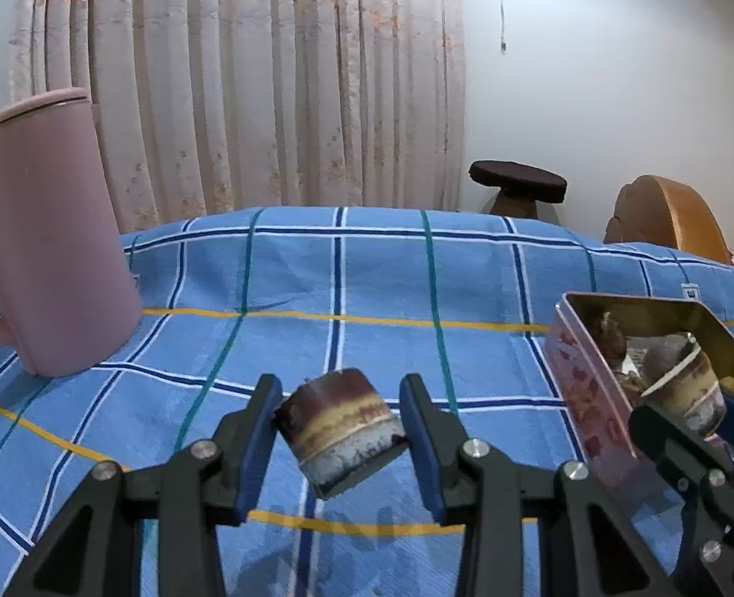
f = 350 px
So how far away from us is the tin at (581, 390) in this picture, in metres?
0.183 m.
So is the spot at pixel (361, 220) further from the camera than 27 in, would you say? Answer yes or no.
No.
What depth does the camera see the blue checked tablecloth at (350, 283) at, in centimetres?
28.2 cm.
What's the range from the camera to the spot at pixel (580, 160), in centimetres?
190.5 cm.
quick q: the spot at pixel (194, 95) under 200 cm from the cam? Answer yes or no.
Yes.
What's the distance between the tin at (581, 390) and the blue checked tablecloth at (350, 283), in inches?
7.6 in.
